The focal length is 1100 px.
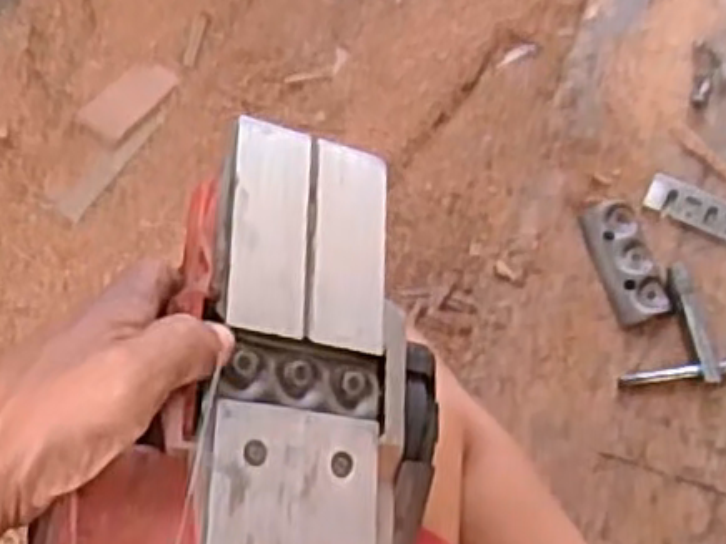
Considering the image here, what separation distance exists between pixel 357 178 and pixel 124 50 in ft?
1.90

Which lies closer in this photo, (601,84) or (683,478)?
(683,478)

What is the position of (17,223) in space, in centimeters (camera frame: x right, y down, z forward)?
(-28.9, -4.0, 90.4)

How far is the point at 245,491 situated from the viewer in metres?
0.42

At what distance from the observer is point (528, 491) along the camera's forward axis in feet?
1.80

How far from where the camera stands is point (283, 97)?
995mm

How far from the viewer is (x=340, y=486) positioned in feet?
1.44

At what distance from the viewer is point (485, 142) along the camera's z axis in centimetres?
99.2

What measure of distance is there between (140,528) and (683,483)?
14.15 inches

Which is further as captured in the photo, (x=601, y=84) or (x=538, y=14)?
(x=538, y=14)

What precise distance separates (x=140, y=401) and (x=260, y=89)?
2.151ft

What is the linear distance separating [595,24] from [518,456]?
0.33 m

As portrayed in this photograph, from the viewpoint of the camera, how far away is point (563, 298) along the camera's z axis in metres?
0.68

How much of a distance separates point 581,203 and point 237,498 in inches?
14.35

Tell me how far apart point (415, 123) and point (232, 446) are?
1.977 ft

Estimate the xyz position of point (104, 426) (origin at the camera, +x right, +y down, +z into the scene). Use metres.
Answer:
(-0.089, 0.053, 0.372)

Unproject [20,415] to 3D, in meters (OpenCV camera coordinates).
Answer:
(-0.117, 0.049, 0.369)

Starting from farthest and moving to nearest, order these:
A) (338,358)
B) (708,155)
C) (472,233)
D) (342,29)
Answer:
(342,29) > (472,233) > (708,155) > (338,358)

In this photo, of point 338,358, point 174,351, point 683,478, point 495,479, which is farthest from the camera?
point 683,478

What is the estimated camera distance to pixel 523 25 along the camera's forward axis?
1.05 meters

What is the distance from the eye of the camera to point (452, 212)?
3.111 feet

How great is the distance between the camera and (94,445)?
1.228 ft
